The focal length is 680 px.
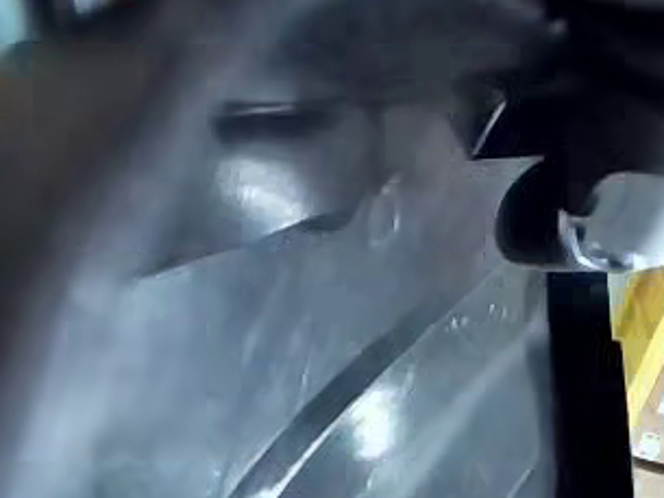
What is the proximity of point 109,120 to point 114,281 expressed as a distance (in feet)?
0.053

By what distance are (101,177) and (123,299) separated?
0.012 m

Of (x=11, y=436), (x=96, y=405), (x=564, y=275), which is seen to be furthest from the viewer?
(x=564, y=275)

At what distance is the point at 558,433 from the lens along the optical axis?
0.191 metres

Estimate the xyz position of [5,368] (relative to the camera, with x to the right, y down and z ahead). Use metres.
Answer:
(-0.021, 0.008, 0.041)

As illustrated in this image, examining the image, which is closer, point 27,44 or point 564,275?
point 27,44

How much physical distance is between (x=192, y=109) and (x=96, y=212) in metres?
0.015

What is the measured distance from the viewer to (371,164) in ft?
0.349

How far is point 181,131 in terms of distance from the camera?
0.195 ft

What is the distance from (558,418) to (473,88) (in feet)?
0.430

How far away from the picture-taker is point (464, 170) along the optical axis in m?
0.131

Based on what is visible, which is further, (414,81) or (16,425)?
(414,81)

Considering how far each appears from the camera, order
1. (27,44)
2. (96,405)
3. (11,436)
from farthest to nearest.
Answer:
1. (96,405)
2. (27,44)
3. (11,436)

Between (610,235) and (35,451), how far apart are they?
8.6 centimetres

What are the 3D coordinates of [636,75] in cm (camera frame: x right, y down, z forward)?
(2.8, -1.6, 7.1)

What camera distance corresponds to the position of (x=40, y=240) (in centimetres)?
4.8

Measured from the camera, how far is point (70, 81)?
6.2 cm

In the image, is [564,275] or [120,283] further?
[564,275]

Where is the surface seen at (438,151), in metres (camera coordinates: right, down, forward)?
(0.016, -0.015, 0.115)

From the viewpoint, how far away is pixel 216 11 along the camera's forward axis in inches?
2.48

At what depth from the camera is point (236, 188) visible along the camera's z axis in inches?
3.48

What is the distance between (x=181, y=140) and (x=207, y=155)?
0.017 m

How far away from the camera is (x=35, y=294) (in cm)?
4.4
